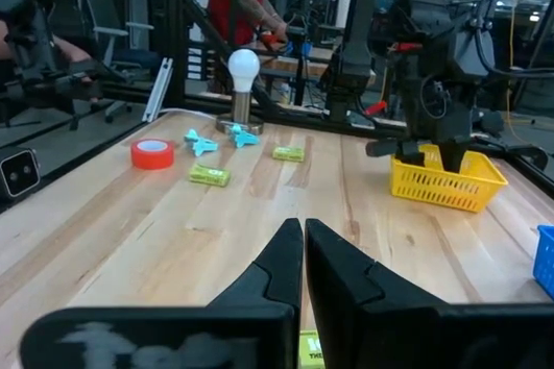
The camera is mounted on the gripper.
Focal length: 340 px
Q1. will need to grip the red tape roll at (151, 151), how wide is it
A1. 0.06 meters

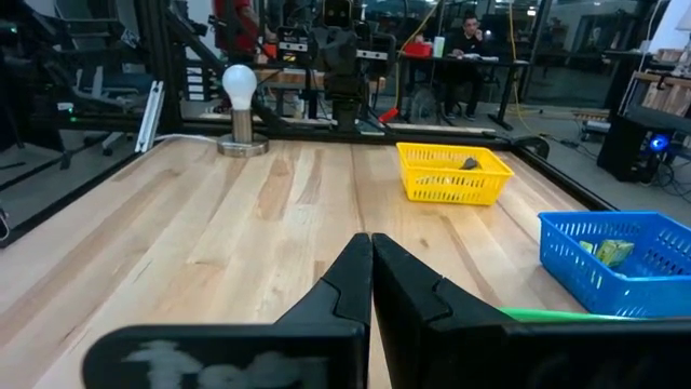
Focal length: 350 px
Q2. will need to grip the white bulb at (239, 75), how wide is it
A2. 0.06 meters

